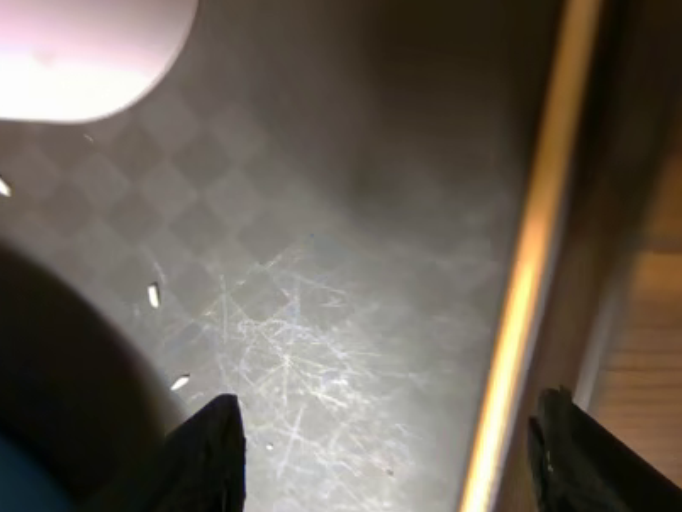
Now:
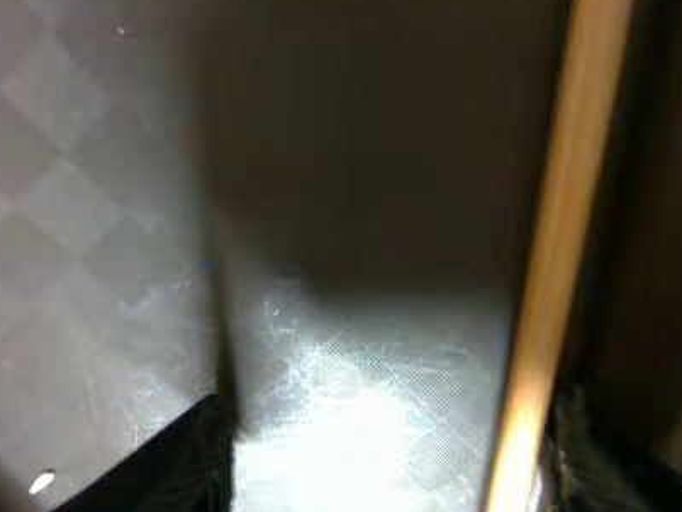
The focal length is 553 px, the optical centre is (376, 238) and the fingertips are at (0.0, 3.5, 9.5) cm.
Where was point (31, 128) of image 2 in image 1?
[222, 149]
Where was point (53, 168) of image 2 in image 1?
[230, 172]
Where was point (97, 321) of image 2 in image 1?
[238, 272]
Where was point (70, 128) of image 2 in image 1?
[245, 152]
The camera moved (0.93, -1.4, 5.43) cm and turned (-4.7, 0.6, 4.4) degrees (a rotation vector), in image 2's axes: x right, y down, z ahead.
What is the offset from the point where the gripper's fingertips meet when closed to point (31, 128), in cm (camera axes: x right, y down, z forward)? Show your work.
In image 1: (222, 149)
Lens distortion: small
Corrected for the turn = (222, 149) rotated by (4.7, -0.6, -4.4) degrees = (205, 114)
Disparity in x = 205 - 31 = 174 px
Pixels from centre = 205 - 376 = -171 px
Depth = (focal length * move right - pixels from centre * move ahead) / disparity = (553 * 0.93 - (-171) * 5.43) / 174 = (514.29 - (-928.53)) / 174 = 1442.82 / 174 = 8.3 cm
Right of the camera = (x - centre x) * depth / focal length = (31 - 376) * 8.3 / 553 = -5.2 cm
Down from the camera = (y - centre y) * depth / focal length = (128 - 238) * 8.3 / 553 = -1.7 cm
Offset = (right, down, depth) - fingertips = (-5.2, -1.7, 8.3) - (0.0, 3.5, 9.5) = (-5.2, -5.2, -1.2) cm
Between the fingers? no
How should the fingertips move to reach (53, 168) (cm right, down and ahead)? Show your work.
In image 1: (230, 172)
Lens distortion: small
Corrected for the turn = (230, 172) rotated by (4.7, -0.6, -4.4) degrees = (215, 137)
Disparity in x = 215 - 53 = 162 px
Pixels from centre = 215 - 376 = -161 px
Depth = (focal length * move right - pixels from centre * move ahead) / disparity = (553 * 0.93 - (-161) * 5.43) / 162 = (514.29 - (-874.23)) / 162 = 1388.52 / 162 = 8.6 cm
Right of the camera = (x - centre x) * depth / focal length = (53 - 376) * 8.6 / 553 = -5.0 cm
Down from the camera = (y - centre y) * depth / focal length = (168 - 238) * 8.6 / 553 = -1.1 cm
Offset = (right, down, depth) - fingertips = (-5.0, -1.1, 8.6) - (0.0, 3.5, 9.5) = (-5.0, -4.6, -0.9) cm
Between the fingers? no
